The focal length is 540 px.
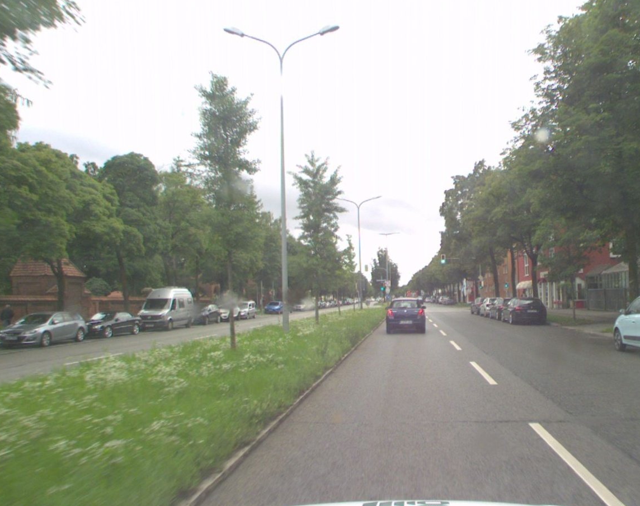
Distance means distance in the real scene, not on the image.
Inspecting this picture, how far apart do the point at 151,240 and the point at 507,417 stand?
108 ft

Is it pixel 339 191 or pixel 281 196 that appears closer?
pixel 281 196

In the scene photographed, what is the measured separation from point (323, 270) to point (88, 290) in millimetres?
36100

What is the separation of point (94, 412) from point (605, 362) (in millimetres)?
10209

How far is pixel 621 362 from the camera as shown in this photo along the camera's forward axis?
1147 centimetres

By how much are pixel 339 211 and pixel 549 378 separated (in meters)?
16.3

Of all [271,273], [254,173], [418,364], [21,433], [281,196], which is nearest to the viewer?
[21,433]

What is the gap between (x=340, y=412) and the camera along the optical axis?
7.25 metres

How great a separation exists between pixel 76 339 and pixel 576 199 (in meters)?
23.3

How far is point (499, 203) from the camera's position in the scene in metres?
34.6

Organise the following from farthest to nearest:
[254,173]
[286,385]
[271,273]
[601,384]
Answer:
[271,273], [254,173], [601,384], [286,385]

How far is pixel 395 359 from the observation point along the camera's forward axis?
13352mm

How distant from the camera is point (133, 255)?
111 ft

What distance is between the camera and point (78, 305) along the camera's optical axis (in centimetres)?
4747

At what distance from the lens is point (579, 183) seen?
18.2 m

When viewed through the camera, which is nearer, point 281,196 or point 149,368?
point 149,368

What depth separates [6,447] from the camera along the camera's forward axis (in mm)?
4692

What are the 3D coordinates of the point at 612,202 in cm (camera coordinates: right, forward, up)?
(1037, 1811, 179)

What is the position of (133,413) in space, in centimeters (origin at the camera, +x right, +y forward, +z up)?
(-188, 581, -165)

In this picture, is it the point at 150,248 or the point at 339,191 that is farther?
the point at 150,248

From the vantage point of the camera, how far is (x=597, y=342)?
16.5 metres

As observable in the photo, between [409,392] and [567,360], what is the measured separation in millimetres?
5668

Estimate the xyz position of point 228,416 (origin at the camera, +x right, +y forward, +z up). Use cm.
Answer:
(-95, 591, -175)
